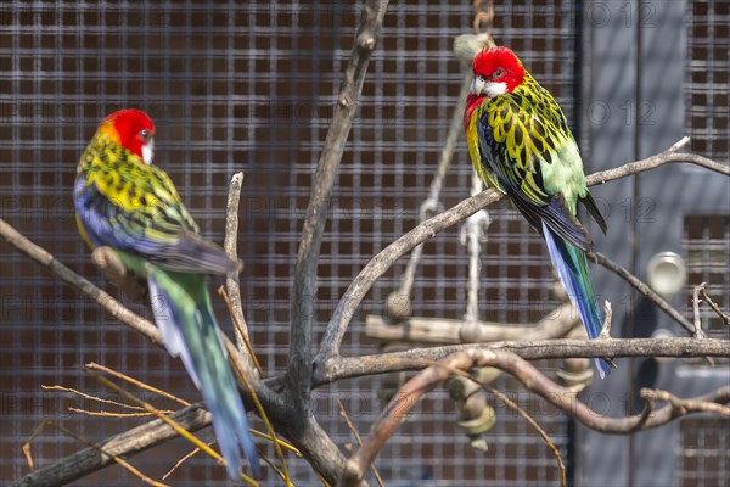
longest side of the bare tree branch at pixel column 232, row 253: 5.7 inches
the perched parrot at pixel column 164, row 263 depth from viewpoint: 40.9 inches
